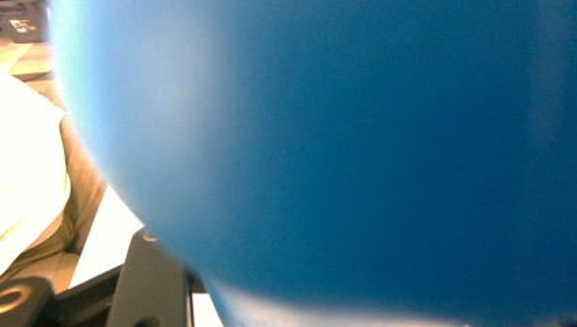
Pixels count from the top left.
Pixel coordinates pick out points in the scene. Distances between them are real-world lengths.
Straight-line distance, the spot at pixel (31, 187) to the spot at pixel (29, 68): 169.6 cm.
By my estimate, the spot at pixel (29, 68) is 151.2 cm from the camera.
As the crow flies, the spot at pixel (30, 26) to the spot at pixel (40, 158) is 193.5 cm.
